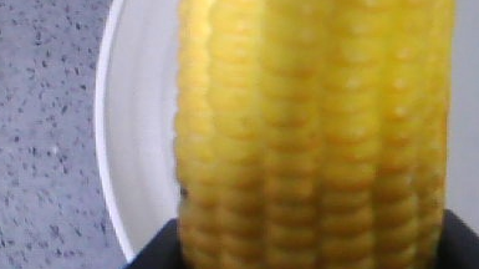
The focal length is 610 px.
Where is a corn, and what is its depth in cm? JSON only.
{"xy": [317, 5], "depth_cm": 8.5}
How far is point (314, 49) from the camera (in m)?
0.086
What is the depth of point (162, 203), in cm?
20.9
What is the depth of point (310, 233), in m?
0.090
